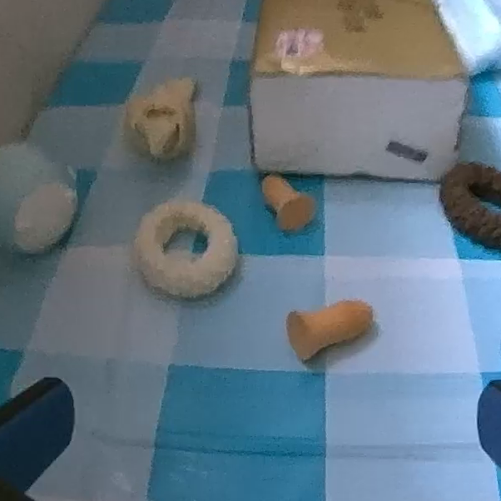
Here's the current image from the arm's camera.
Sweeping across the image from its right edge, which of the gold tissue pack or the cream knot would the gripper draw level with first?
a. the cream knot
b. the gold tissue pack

b.

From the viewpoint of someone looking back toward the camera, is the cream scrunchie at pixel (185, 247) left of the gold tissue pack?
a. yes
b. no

b.

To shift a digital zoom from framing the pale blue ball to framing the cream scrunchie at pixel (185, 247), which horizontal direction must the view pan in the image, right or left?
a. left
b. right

b.

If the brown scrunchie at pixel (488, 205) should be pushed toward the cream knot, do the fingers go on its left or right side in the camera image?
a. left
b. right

b.

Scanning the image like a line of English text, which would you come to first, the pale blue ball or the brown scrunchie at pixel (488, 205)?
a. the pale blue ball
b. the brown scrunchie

a.

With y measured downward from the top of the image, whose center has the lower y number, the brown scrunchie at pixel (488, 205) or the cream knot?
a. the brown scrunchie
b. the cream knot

b.

